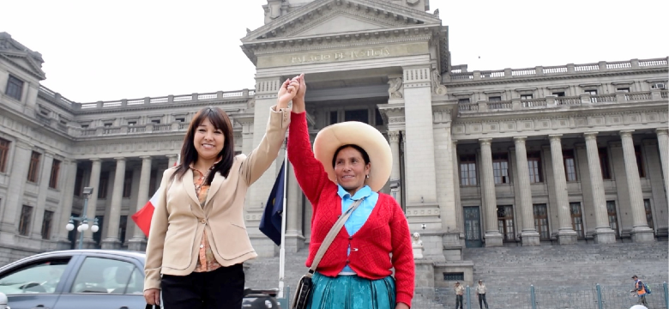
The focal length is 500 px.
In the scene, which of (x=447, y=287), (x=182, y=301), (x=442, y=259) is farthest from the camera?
(x=442, y=259)

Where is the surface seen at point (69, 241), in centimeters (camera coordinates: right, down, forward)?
(-2127, 700, 4031)

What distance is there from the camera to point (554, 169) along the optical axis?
33625mm

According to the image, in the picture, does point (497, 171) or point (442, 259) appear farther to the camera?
point (497, 171)

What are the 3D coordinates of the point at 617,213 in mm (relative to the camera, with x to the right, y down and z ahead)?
(20080, 4174, 35625)

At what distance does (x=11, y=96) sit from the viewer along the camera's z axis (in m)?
36.9

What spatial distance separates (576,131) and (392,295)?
34.2m

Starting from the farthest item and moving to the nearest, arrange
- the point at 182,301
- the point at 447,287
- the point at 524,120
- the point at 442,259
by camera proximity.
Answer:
the point at 524,120
the point at 442,259
the point at 447,287
the point at 182,301

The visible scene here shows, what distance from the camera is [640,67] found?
39.0 m

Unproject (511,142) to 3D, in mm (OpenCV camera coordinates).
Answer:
(13037, -915, 36906)

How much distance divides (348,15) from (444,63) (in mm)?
10321

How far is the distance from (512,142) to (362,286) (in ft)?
117

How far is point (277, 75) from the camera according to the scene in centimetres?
3353

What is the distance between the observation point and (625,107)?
109 feet

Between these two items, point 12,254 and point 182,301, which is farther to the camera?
point 12,254

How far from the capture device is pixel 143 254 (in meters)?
6.23

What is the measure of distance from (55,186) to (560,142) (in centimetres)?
3919

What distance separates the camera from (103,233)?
4216 cm

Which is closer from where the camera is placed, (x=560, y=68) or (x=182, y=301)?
(x=182, y=301)

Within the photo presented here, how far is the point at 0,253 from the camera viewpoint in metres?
33.9

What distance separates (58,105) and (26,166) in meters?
9.81

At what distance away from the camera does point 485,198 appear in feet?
115

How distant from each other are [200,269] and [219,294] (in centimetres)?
23
